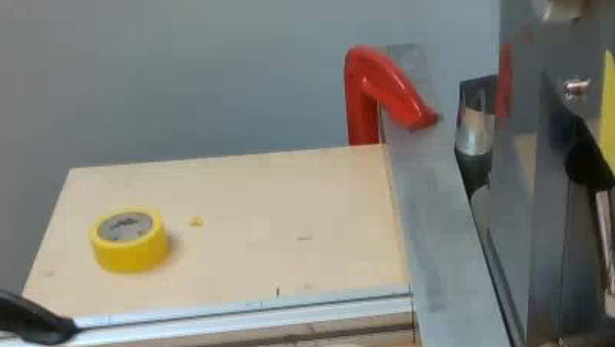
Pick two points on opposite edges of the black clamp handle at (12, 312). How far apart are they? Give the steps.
True size: about 2.7 cm
Edge pixels: (9, 332), (15, 294)
Size in pixels = sqrt((15 - 9)^2 + (332 - 294)^2) = 38 px
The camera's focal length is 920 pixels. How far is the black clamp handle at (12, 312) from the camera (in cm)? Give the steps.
Distance from the camera = focal length * true size / size in pixels = 920 * 2.7 / 38 = 65.4 cm
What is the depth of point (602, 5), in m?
0.341
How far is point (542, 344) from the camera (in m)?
0.536
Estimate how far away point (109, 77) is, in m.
0.933
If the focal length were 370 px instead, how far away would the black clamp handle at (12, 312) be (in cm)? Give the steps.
Distance from the camera = focal length * true size / size in pixels = 370 * 2.7 / 38 = 26.3 cm
